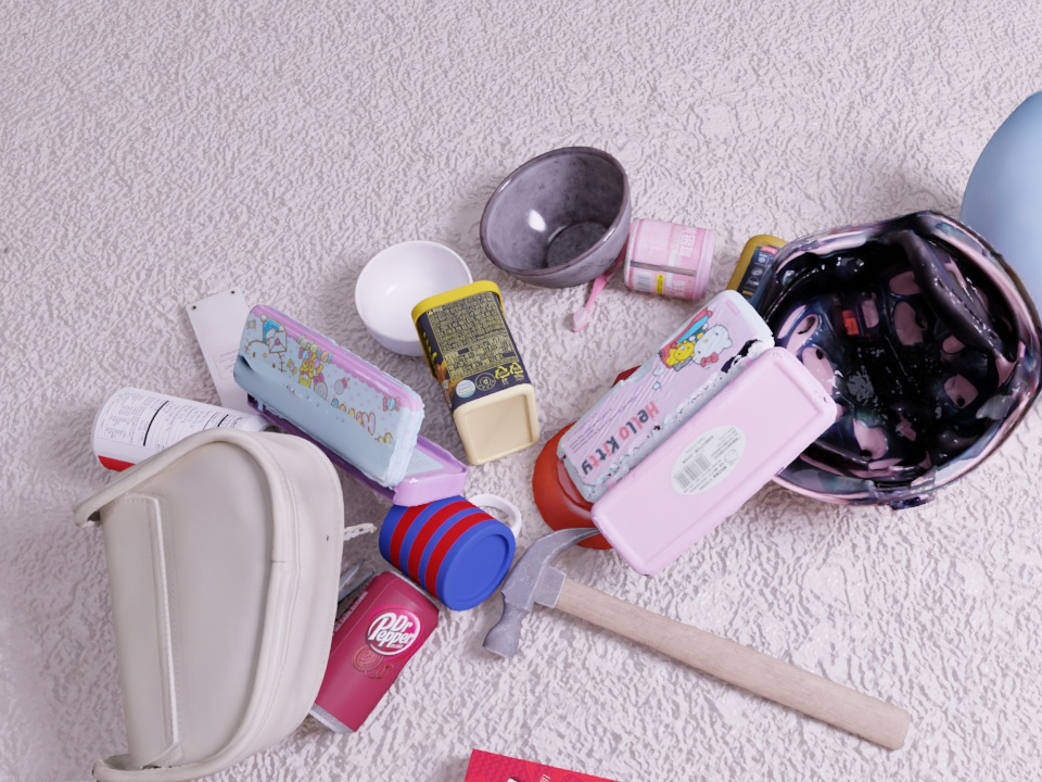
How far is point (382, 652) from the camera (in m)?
0.723
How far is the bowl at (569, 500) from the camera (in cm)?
83.8
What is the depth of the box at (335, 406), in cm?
78.5
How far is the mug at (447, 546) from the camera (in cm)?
79.0
